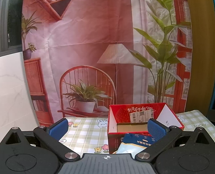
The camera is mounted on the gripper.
The blue soft packet @ (137, 144) is how far from the camera? (in cm)

~34 centimetres.

For this image, determine the depth of the spot at pixel (142, 41). (in cm)

~66 centimetres.

I'd like the distance from the camera to the checked tablecloth @ (85, 132). (in cm)

~61 centimetres.

Q: distance between the blue soft packet @ (137, 144) and the spot at pixel (130, 11)? (in cm)

~68 centimetres.

